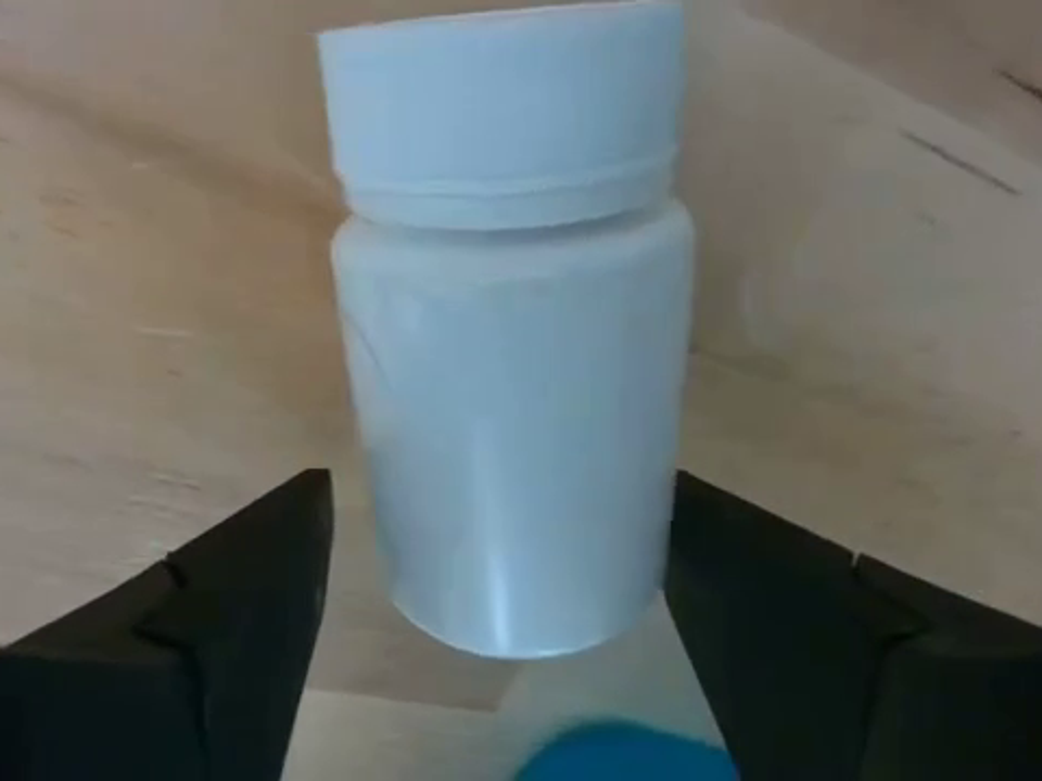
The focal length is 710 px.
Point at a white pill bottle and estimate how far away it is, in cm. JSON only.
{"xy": [515, 237], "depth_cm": 6.7}
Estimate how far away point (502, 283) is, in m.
0.066
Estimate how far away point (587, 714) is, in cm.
15.8
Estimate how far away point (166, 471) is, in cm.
11.3
